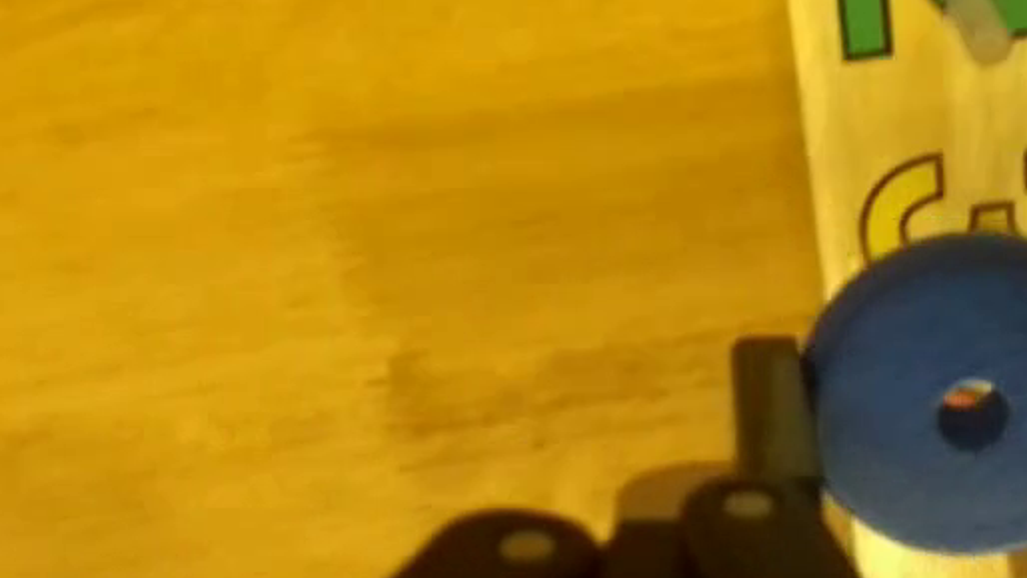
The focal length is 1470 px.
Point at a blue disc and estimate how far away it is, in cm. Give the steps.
Pixel: (972, 351)
Edges: (956, 236), (995, 550)
Span in pixels = sqrt((995 - 956)**2 + (550 - 236)**2) = 316 px
Physical span ~ 3.5 cm
Depth = focal length * physical span / span in pixels = 1470 * 3.5 / 316 = 16.3 cm
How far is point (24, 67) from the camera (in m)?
0.24
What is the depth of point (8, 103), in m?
0.25
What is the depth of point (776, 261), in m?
0.26
